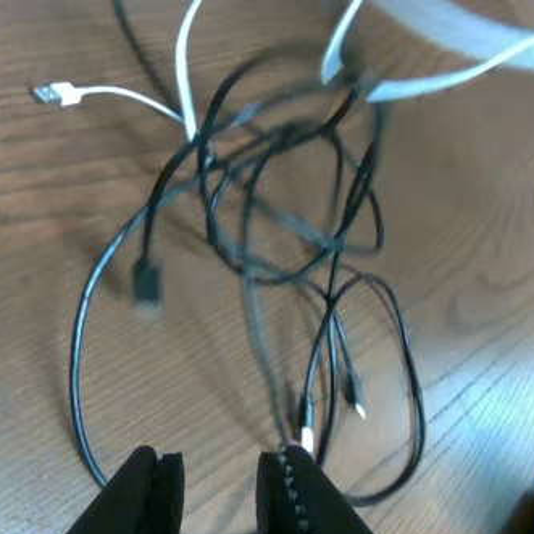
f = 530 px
need to line the fingers up with the small plug near (144, 271), which way, left or right?
left
Would a 100 mm advance of the TCP along its approach vector fall short of the small plug near (144, 271)? True or false?
true
